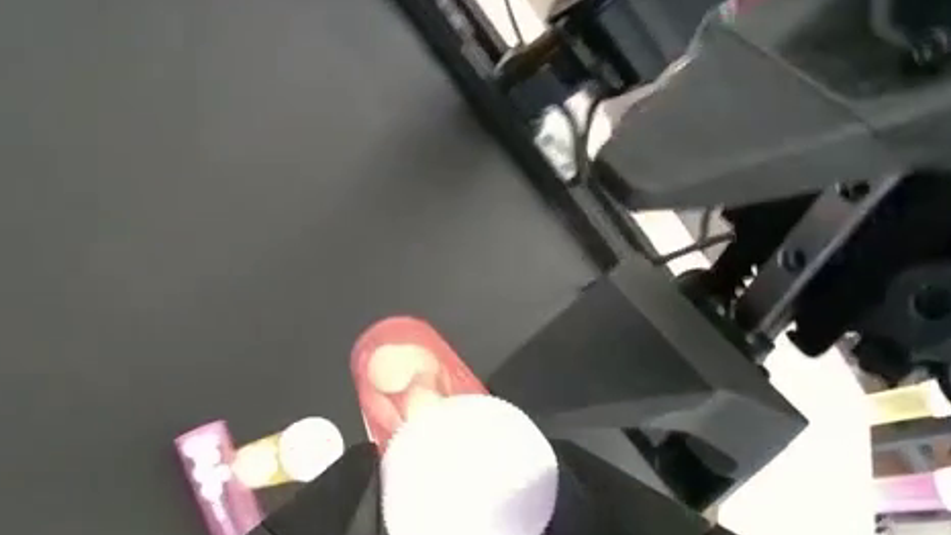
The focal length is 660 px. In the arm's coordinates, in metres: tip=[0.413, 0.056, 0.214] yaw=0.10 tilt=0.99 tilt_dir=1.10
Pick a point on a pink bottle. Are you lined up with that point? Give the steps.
Pink bottle: at (468, 484)
Going straight down, the gripper lands at: (458, 465)
Offset right in the picture ≈ -0.008 m
Offset up in the picture ≈ -0.005 m
Picture right, in the arm's axes = (cos(yaw), sin(yaw)) = (cos(0.10), sin(0.10)) = (0.995, 0.100)
Picture up, in the arm's axes = (-sin(yaw), cos(yaw)) = (-0.100, 0.995)
Move = offset right × picture right + offset up × picture up = -0.008 × (0.995, 0.100) + (-0.005) × (-0.100, 0.995) = (-0.007, -0.006) m
Target = tip + move = (0.413, 0.056) + (-0.007, -0.006) = (0.406, 0.050) m
Length of the move = √((-0.007)² + (-0.006)²) = 0.009 m
Lined up (within 0.02 m)? 0.009 < 0.02, so yes
